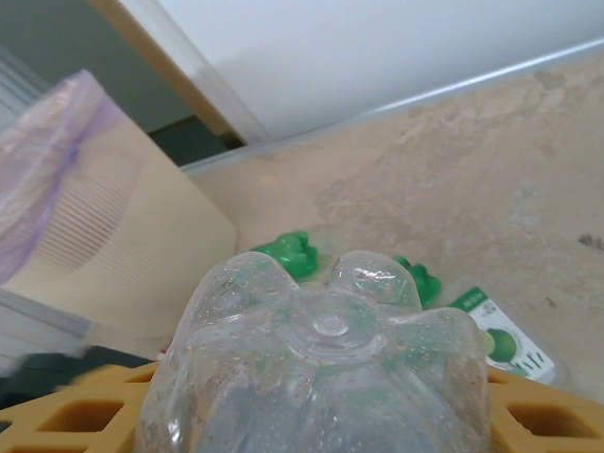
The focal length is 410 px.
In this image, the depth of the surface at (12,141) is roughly 60.0 centimetres.
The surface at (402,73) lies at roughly 69.1 centimetres from the camera.
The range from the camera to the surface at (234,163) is 81.6 centimetres.
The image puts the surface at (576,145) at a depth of 44.2 centimetres.
